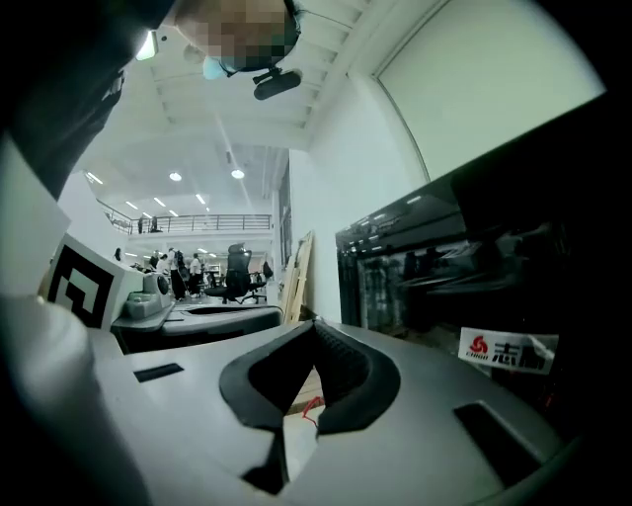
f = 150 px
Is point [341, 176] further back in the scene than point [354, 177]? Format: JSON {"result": true}
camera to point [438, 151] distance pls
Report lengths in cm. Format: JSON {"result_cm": 55.1}
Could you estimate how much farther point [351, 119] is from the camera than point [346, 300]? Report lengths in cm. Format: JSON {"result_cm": 76.4}
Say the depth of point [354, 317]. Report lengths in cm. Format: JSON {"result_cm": 18.2}
